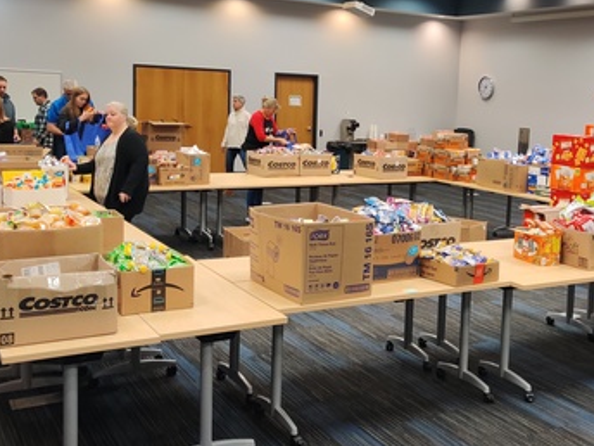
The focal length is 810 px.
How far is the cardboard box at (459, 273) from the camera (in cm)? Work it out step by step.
Endpoints: (419, 273), (499, 273)
Actual size ≈ 45.2 cm
Apparent size = 499 - 419 = 80 px
Distance from the camera = focal length * actual size / apparent size = 810 * 45.2 / 80 = 457.6 cm
